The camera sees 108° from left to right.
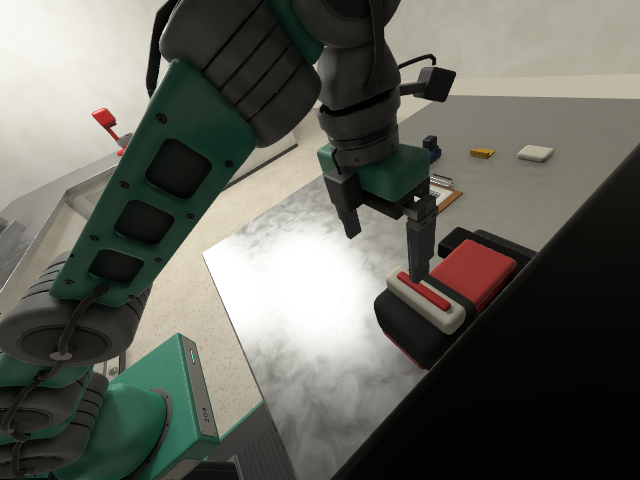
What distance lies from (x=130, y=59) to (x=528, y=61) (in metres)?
5.469

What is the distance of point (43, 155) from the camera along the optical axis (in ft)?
10.654

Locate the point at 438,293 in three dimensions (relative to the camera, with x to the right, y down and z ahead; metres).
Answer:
(0.177, 0.080, 0.351)

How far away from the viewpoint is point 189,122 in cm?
15.0

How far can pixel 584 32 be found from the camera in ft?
8.710

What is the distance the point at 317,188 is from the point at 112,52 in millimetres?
4137

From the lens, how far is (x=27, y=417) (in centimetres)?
26.8

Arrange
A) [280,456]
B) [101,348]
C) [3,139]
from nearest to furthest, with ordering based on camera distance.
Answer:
[101,348] → [280,456] → [3,139]

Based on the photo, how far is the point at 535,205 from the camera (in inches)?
28.42

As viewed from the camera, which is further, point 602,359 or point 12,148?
point 12,148

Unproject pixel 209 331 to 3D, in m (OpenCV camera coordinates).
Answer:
(-0.874, 0.724, 1.856)

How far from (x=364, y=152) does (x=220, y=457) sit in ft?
4.683

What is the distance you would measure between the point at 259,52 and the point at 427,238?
201mm

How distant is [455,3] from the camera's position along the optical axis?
3391mm

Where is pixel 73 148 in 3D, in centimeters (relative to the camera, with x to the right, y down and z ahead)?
(-355.0, -131.8, 337.7)

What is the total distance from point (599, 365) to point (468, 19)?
501.0cm

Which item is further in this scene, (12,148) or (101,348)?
(12,148)

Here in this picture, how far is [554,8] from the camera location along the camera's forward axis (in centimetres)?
272.2

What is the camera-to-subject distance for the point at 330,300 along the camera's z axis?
2.311 feet

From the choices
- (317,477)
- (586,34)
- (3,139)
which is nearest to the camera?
(317,477)

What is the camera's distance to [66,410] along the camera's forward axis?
0.942 ft

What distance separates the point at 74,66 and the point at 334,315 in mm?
4721

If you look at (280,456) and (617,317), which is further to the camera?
(280,456)
